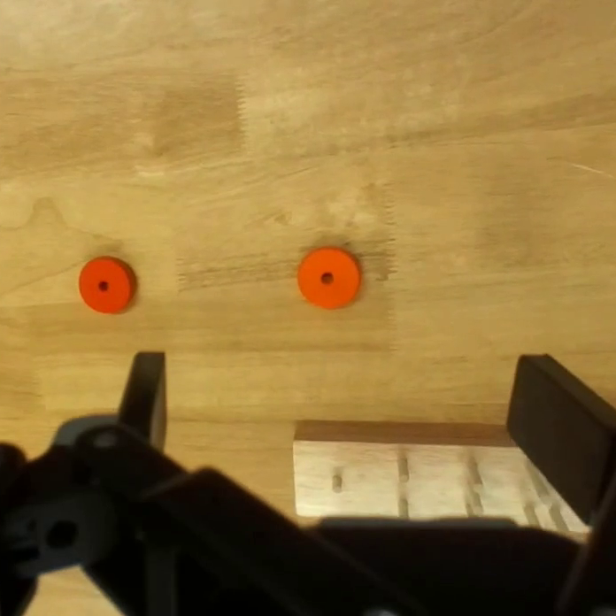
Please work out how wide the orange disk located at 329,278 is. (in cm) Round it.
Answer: 4 cm
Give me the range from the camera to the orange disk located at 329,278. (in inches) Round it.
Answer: 15 in
